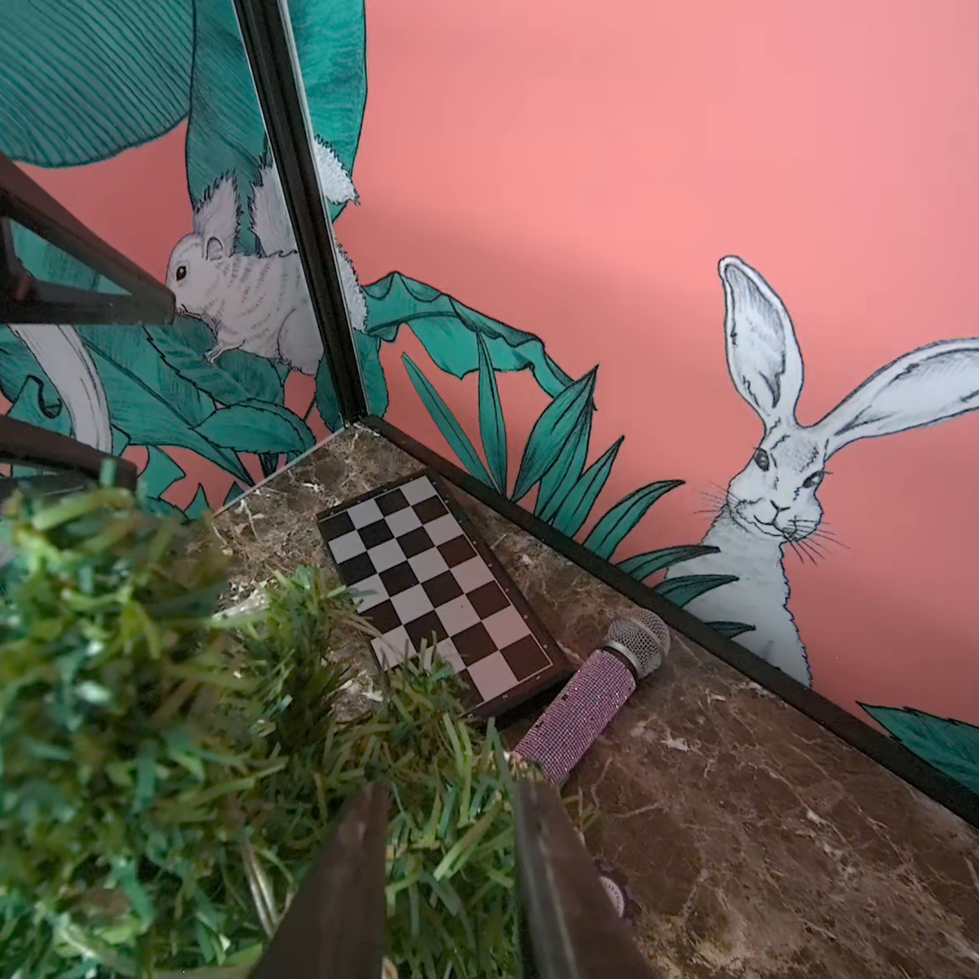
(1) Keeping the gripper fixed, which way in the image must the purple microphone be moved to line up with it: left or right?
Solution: left
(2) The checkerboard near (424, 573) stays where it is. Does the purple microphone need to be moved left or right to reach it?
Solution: left
